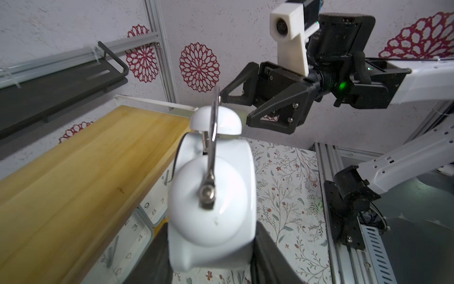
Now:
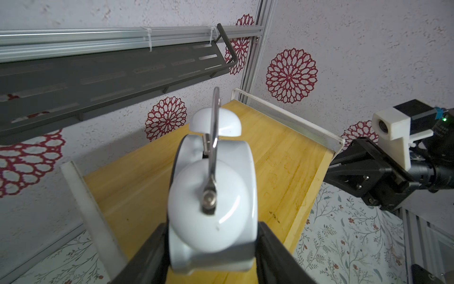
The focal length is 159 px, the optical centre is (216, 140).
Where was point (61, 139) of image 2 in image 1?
out of view
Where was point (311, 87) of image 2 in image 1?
[218, 72]
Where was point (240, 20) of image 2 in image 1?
[130, 32]
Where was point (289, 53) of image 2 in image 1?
[189, 49]
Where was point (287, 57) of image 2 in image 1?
[189, 52]
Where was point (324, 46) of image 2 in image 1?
[212, 35]
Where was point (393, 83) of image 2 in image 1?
[268, 50]
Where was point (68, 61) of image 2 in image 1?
out of view
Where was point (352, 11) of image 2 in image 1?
[218, 1]
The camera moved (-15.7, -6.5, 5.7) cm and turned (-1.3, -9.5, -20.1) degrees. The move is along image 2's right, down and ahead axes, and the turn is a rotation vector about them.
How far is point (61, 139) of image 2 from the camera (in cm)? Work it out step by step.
In image 1: out of view, so can't triangulate
Estimated depth ≈ 32.7 cm
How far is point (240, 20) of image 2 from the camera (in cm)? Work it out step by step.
In image 1: (130, 32)
Lens distortion: small, but non-square pixels can throw off triangulation
Estimated depth ≈ 55.8 cm
